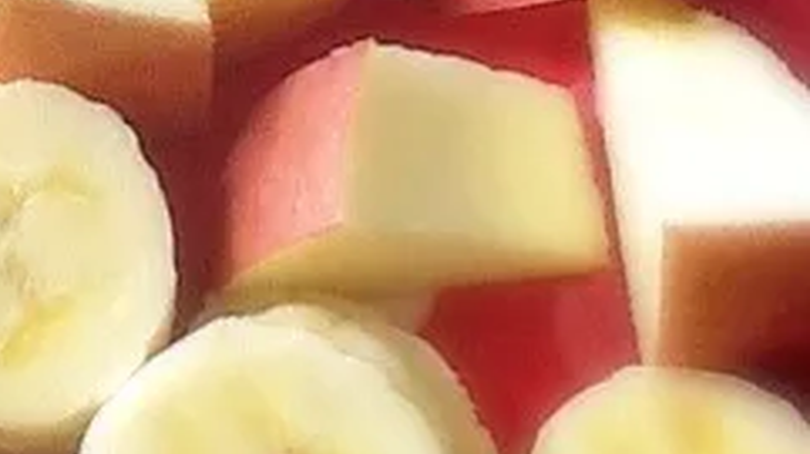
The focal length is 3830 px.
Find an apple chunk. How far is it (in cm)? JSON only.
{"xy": [408, 179], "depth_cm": 37.0}
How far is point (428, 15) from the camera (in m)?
0.391
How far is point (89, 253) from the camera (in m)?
0.368
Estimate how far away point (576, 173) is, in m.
0.377
